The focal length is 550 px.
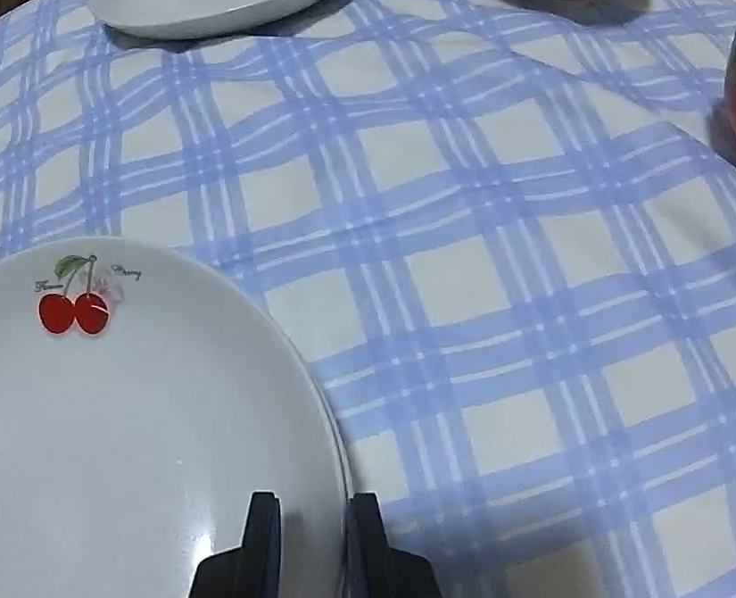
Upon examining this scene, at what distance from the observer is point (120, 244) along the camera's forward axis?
162mm

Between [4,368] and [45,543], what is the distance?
2.56 inches

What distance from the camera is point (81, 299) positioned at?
16.4 cm

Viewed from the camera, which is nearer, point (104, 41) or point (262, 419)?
point (262, 419)

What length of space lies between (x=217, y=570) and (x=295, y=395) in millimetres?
51

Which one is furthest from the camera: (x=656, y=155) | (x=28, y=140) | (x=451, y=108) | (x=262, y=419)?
(x=28, y=140)

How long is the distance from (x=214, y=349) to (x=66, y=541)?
0.253 feet

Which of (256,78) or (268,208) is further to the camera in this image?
(256,78)

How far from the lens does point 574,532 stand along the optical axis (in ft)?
0.478

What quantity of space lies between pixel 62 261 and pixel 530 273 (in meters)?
0.160

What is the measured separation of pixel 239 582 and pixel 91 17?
37.4 cm

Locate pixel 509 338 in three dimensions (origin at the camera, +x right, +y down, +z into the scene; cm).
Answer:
(4.6, 1.2, 17.5)

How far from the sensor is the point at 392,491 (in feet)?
0.511

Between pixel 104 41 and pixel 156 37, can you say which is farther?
pixel 104 41

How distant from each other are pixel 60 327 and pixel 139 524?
73 mm

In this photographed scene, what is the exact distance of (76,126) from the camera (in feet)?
0.798

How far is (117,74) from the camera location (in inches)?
9.78

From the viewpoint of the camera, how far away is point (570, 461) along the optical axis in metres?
0.156

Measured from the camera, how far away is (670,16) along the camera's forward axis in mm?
262

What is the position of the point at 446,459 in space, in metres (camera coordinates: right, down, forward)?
(0.024, 0.047, 0.159)

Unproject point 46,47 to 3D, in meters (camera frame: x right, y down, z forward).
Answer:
(-0.208, -0.178, 0.297)

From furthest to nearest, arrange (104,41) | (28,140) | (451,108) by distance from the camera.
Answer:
(104,41) → (28,140) → (451,108)

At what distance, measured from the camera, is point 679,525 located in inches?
5.59
